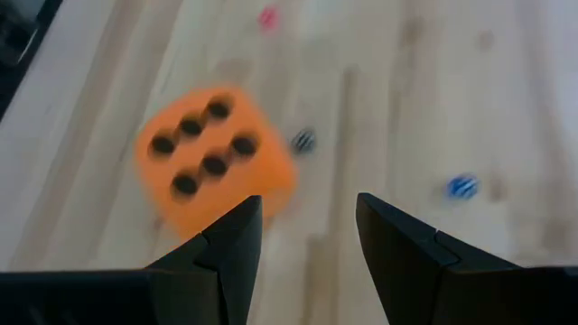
Is the gripper pointing at the orange die at (212, 157) tightly enough, meaning within 33 mm? nope
Compute the distance along the gripper's forward axis from the finger tips to the orange die at (212, 157). (Unit: mm) Leave out the unit. 56
